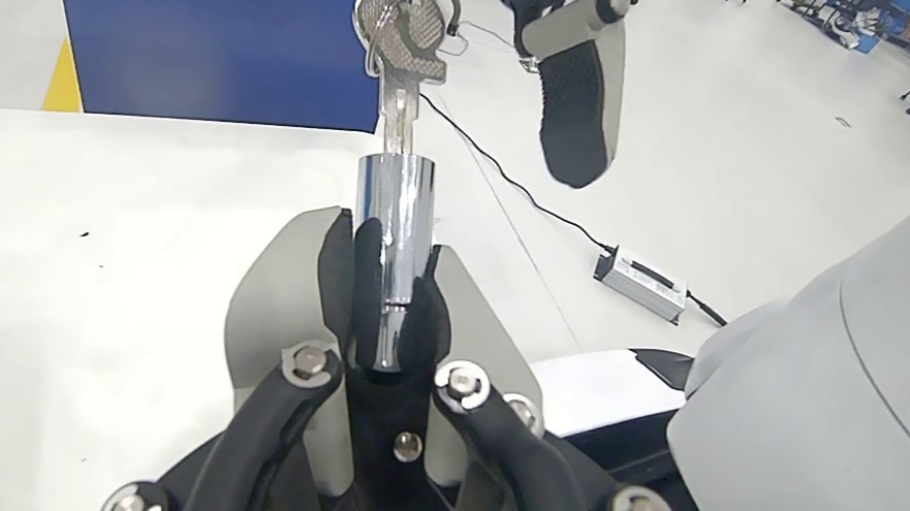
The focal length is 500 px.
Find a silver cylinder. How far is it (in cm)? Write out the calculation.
Location: (394, 191)
Edges: (391, 371), (395, 154)
Span in the image = √((395 − 391)² + (371 − 154)²) = 217 px
Actual span ≈ 4.9 cm
Depth = focal length × actual span ÷ span in the image = 500 × 4.9 ÷ 217 = 11.3 cm
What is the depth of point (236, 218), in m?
0.51
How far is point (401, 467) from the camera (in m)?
0.11
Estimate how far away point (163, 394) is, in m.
0.37
